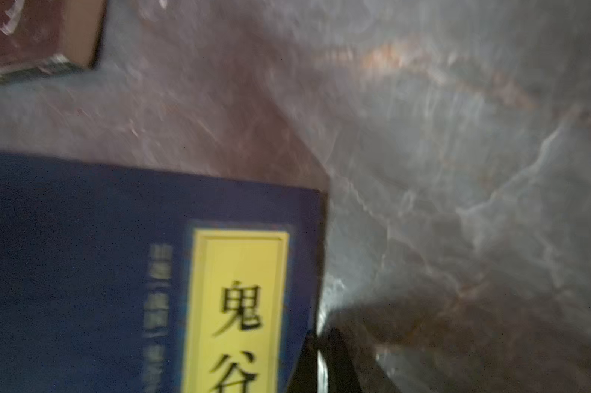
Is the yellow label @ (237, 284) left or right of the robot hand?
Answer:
left
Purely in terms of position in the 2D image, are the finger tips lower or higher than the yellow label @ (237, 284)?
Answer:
lower
